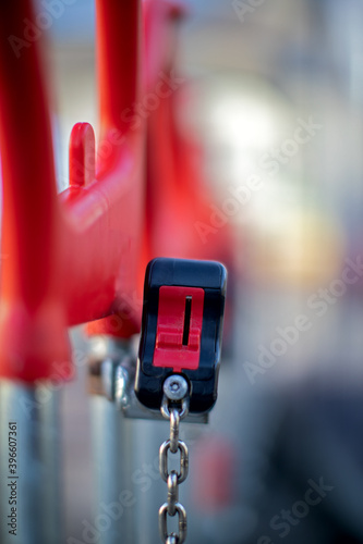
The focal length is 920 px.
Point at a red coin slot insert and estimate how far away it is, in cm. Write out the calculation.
Position in the image: (179, 328)
Opposite edges: (176, 371), (182, 287)
Span in the image = √((182 − 176)² + (371 − 287)²) = 84 px
Real span ≈ 4.1 cm
Distance = focal length × real span / span in the image = 920 × 4.1 / 84 = 44.9 cm
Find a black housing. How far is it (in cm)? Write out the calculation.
Position in the image: (208, 331)
Opposite edges: (190, 260), (190, 411)
Span in the image = 411 − 260 = 151 px
Real span ≈ 7.3 cm
Distance = focal length × real span / span in the image = 920 × 7.3 / 151 = 44.5 cm
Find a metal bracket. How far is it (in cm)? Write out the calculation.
Position in the image: (122, 378)
Opposite edges: (89, 342), (205, 423)
Span in the image = √((205 − 89)² + (423 − 342)²) = 141 px
Real span ≈ 8.3 cm
Distance = focal length × real span / span in the image = 920 × 8.3 / 141 = 54.2 cm
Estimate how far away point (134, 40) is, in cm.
52.9
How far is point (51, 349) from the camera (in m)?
0.407
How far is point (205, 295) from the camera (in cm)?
44.7
